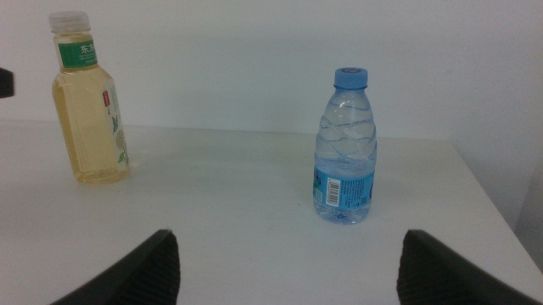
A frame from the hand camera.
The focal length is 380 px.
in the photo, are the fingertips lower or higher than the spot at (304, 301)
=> higher
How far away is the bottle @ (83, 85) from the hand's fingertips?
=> 411 millimeters
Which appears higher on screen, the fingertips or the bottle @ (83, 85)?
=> the bottle @ (83, 85)
